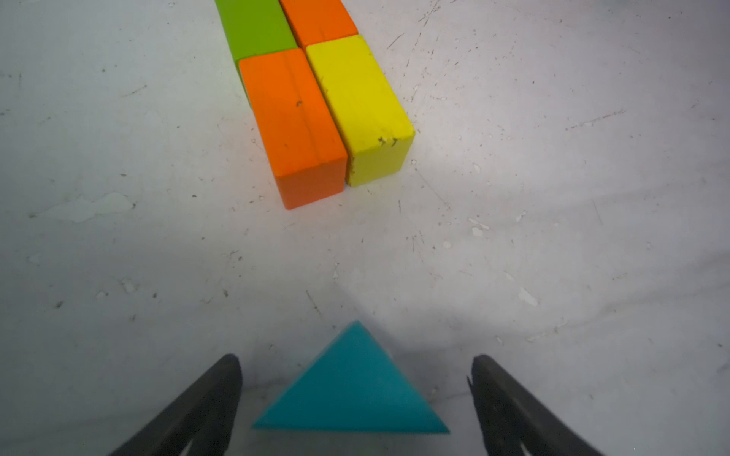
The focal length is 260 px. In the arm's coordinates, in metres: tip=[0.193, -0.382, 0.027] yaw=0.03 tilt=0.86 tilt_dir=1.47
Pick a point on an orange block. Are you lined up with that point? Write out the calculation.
Orange block: at (294, 126)
Where the gripper would land if lowered straight down: (355, 366)
Error right in the picture ≈ -0.029 m
Error up in the picture ≈ 0.085 m
Picture right, in the arm's axes = (cos(yaw), sin(yaw)) = (cos(0.03), sin(0.03)) = (1.000, 0.030)
Picture up, in the arm's axes = (-sin(yaw), cos(yaw)) = (-0.030, 1.000)
Move = error right × picture right + error up × picture up = -0.029 × (1.000, 0.030) + 0.085 × (-0.030, 1.000) = (-0.032, 0.084) m
Goal = tip + move = (0.193, -0.382) + (-0.032, 0.084) = (0.161, -0.298) m
Distance to move = √((-0.032)² + 0.084²) = 0.090 m
Lined up (within 0.02 m)? 0.090 ≥ 0.02, so no
